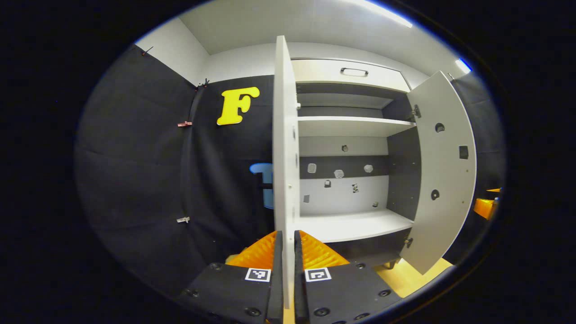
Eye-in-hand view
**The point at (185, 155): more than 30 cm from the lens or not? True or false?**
True.

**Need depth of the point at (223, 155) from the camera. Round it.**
About 82 cm.

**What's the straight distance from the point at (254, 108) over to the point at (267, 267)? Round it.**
About 93 cm.

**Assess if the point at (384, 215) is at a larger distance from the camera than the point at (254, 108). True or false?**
False.

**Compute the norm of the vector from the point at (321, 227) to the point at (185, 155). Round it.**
About 91 cm.

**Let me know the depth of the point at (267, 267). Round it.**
About 7 cm.

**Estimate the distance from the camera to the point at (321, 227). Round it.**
About 55 cm.

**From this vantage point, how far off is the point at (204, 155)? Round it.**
About 81 cm.

